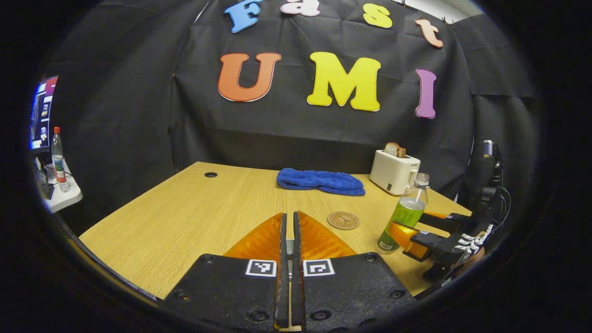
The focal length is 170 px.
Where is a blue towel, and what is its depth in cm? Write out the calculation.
Pixel: (332, 182)
Edge pixels: (276, 177), (363, 185)
Span in the image = √((363 - 276)² + (185 - 177)²) = 87 px
True span ≈ 31.9 cm
Depth = focal length · true span / span in the image = 170 · 31.9 / 87 = 62.3 cm
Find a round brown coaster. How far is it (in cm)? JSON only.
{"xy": [342, 219], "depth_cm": 39.5}
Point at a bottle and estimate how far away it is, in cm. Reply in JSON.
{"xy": [410, 206], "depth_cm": 20.6}
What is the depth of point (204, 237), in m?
0.27
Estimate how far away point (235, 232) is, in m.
0.32
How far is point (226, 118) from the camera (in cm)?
75.4
